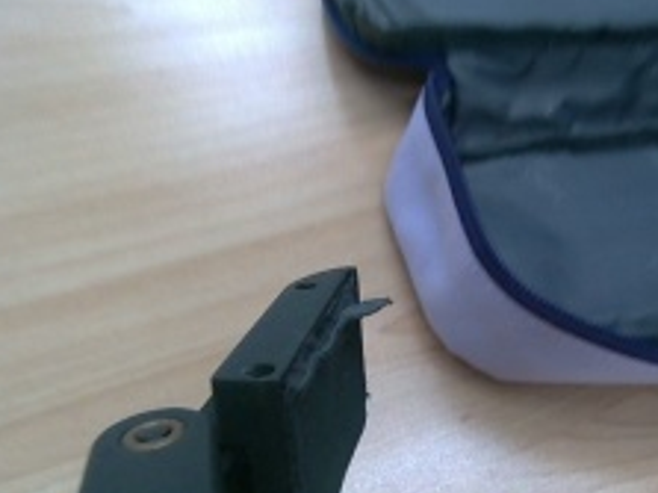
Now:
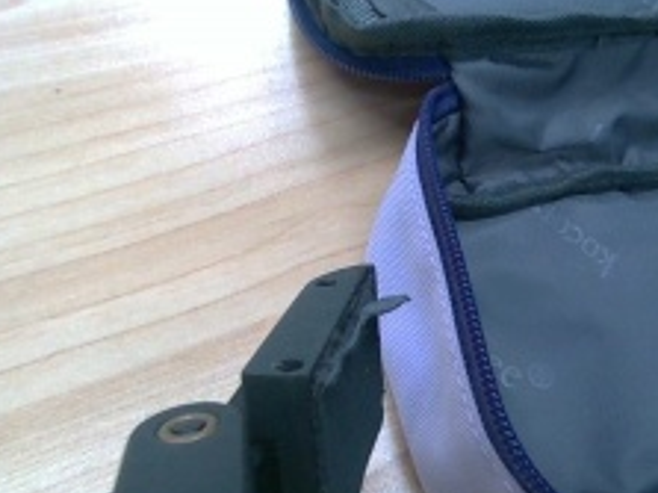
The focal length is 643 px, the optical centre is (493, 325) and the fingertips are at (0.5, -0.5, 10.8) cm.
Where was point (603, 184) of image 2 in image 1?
[555, 145]
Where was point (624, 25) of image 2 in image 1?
[565, 35]
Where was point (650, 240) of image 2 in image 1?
[590, 184]
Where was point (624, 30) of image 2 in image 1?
[565, 39]
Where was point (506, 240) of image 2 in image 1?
[485, 176]
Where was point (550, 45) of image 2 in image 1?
[514, 46]
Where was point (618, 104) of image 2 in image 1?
[564, 91]
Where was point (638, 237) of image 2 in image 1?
[582, 182]
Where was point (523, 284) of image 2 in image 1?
[500, 205]
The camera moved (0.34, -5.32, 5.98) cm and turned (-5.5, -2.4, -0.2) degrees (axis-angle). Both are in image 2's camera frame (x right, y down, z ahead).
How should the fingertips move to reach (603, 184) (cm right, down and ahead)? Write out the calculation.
Same point in image 1: (555, 145)
Lens distortion: small
Without the rotation = (555, 145) rotated by (5.5, 2.4, 0.2) degrees = (586, 76)
Disparity in y = 76 - 184 = -108 px
Pixels from centre = 76 - 325 = -249 px
Depth = (focal length * move down - pixels from centre * move ahead) / disparity = (643 * (-5.32) - (-249) * 5.98) / (-108) = (-3420.76 - (-1489.02)) / (-108) = -1931.74 / (-108) = 17.9 cm
Right of the camera = (x - centre x) * depth / focal length = (603 - 493) * 17.9 / 643 = 3.1 cm
Down from the camera = (y - centre y) * depth / focal length = (184 - 325) * 17.9 / 643 = -3.9 cm
From the fingertips = (right, down, depth) - fingertips = (3.1, -3.9, 17.9) - (0.5, -0.5, 10.8) = (2.6, -3.4, 7.1) cm
Is that point where the fingertips would close? no
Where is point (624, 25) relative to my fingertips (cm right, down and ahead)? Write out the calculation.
Same point in image 1: (565, 35)
Lens distortion: small
Without the rotation = (565, 35) rotated by (5.5, 2.4, 0.2) degrees = (598, -45)
Disparity in y = -45 - 25 = -70 px
Pixels from centre = -45 - 325 = -370 px
Depth = (focal length * move down - pixels from centre * move ahead) / disparity = (643 * (-5.32) - (-370) * 5.98) / (-70) = (-3420.76 - (-2212.6)) / (-70) = -1208.16 / (-70) = 17.3 cm
Right of the camera = (x - centre x) * depth / focal length = (624 - 493) * 17.3 / 643 = 3.5 cm
Down from the camera = (y - centre y) * depth / focal length = (25 - 325) * 17.3 / 643 = -8.1 cm
From the fingertips = (right, down, depth) - fingertips = (3.5, -8.1, 17.3) - (0.5, -0.5, 10.8) = (3.0, -7.6, 6.5) cm
Is that point where the fingertips would close? no
